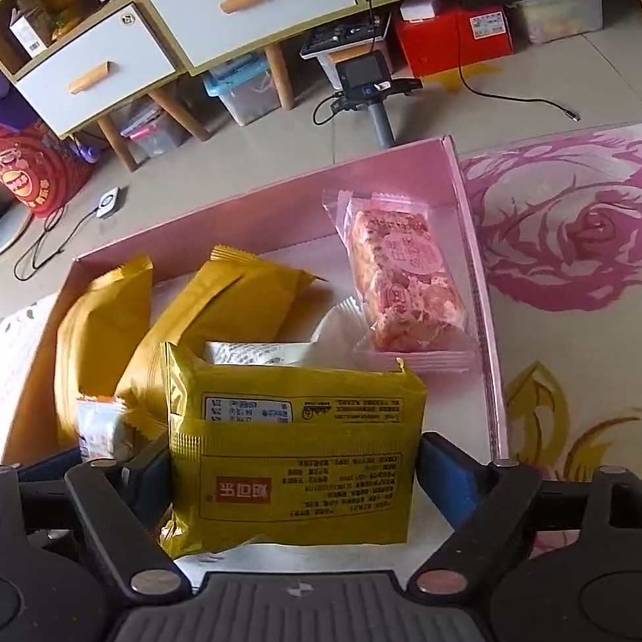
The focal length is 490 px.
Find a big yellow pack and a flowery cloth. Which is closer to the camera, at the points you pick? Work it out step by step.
Big yellow pack: pixel (294, 450), depth ≈ 11.8 cm
Flowery cloth: pixel (596, 227), depth ≈ 20.9 cm
Compare the depths: 11.8 < 20.9
Closer: big yellow pack
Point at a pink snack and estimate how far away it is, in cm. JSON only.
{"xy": [399, 279], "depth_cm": 19.6}
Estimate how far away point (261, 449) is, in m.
0.116
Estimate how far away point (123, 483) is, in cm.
9.6
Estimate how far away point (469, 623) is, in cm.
4.7
